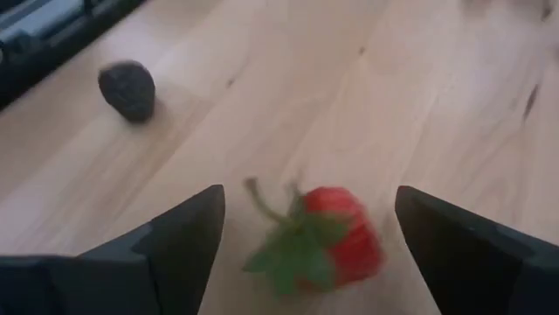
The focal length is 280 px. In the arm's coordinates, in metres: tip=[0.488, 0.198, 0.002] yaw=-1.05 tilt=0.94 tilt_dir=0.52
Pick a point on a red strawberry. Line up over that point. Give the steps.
Red strawberry: at (336, 235)
Going straight down, the gripper lands at: (306, 204)
Error right in the picture: about 0.008 m
Error up in the picture: about -0.017 m
Picture right, in the arm's axes = (cos(yaw), sin(yaw)) = (cos(-1.05), sin(-1.05)) = (0.498, -0.867)
Picture up, in the arm's axes = (-sin(yaw), cos(yaw)) = (0.867, 0.498)
Move = error right * picture right + error up * picture up = 0.008 * (0.498, -0.867) + (-0.017) * (0.867, 0.498) = (-0.011, -0.015) m
New position = tip + move = (0.488, 0.198) + (-0.011, -0.015) = (0.477, 0.183) m
Length of the move = sqrt((-0.011)^2 + (-0.015)^2) = 0.019 m
Already lined up (within 0.02 m)? 0.019 < 0.02, so yes
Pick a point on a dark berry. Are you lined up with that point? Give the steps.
Dark berry: at (128, 87)
Going straight down, the gripper lands at: (306, 204)
Error right in the picture: about -0.077 m
Error up in the picture: about 0.048 m
Picture right, in the arm's axes = (cos(yaw), sin(yaw)) = (cos(-1.05), sin(-1.05)) = (0.498, -0.867)
Picture up, in the arm's axes = (-sin(yaw), cos(yaw)) = (0.867, 0.498)
Move = error right * picture right + error up * picture up = -0.077 * (0.498, -0.867) + 0.048 * (0.867, 0.498) = (0.003, 0.091) m
New position = tip + move = (0.488, 0.198) + (0.003, 0.091) = (0.491, 0.289) m
Length of the move = sqrt(0.003^2 + 0.091^2) = 0.091 m
Lined up (within 0.02 m)? 0.091 >= 0.02, so no
